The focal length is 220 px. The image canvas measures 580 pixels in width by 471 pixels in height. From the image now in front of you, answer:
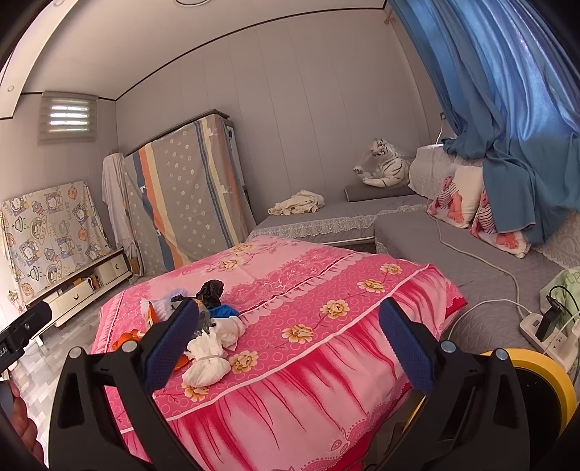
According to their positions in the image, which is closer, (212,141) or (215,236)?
(212,141)

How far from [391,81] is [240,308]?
109.39 inches

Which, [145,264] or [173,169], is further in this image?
[145,264]

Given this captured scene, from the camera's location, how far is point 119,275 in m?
2.338

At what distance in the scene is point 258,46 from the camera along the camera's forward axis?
2013mm

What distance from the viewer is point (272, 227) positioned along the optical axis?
1.687 m

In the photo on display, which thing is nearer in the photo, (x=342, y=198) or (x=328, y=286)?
(x=328, y=286)

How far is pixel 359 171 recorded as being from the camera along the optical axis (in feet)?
6.946

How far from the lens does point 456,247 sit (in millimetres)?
731

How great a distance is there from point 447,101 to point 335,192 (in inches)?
60.93

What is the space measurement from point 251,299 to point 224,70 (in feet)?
9.524

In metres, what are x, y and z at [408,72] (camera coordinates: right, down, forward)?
(1.427, -1.975, 1.856)

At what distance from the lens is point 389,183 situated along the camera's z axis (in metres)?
2.055

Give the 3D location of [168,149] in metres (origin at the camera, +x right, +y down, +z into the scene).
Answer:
(-1.333, -0.939, 2.041)

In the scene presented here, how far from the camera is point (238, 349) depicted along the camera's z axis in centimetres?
30.9

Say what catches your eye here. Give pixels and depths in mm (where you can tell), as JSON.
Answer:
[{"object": "yellow-rimmed bin", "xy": [544, 377]}, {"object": "white wad", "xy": [208, 357], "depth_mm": 249}, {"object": "power strip", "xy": [559, 348]}]

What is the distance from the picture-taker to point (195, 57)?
2126 mm

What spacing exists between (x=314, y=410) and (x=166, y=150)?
257.7 cm
